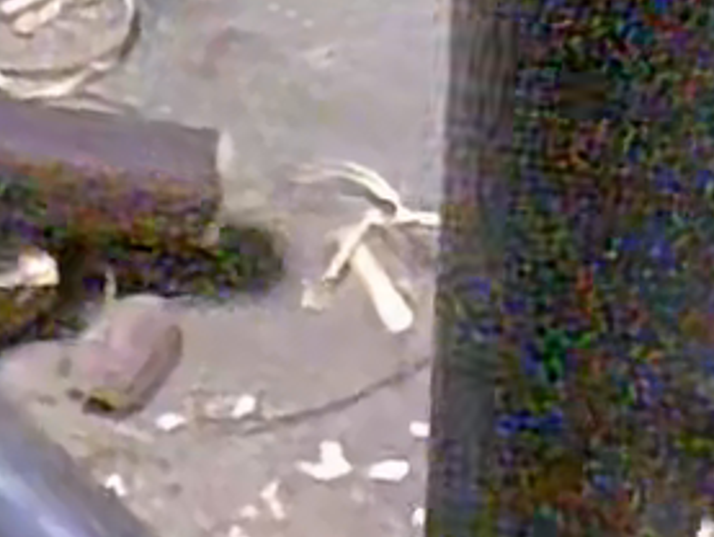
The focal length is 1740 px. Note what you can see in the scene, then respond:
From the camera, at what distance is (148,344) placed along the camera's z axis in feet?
2.657

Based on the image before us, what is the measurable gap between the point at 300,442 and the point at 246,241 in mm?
105

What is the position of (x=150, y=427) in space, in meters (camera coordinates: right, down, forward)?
(-0.093, 0.072, 0.787)

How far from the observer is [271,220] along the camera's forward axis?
2.741ft

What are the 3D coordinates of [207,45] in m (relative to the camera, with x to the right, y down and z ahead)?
(-0.084, -0.125, 0.969)

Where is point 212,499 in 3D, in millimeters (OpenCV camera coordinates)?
(-63, 101, 767)

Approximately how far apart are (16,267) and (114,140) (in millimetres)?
77

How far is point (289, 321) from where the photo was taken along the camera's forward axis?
0.821 m

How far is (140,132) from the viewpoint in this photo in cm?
83.0

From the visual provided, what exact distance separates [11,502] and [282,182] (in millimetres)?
214

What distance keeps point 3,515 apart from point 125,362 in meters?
0.119

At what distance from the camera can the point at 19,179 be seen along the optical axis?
822 millimetres

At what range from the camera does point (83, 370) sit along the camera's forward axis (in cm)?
79.6

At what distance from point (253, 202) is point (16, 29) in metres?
0.215

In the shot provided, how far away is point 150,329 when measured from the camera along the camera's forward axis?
813 millimetres

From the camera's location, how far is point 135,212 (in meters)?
0.823

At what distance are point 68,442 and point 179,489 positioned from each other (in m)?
0.054

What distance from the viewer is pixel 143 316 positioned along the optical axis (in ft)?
2.673
